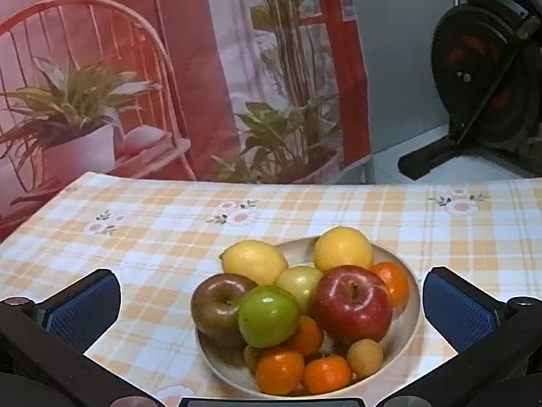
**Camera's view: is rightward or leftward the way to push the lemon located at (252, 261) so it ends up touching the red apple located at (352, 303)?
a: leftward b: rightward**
b

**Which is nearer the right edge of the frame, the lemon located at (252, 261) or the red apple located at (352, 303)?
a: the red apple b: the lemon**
a

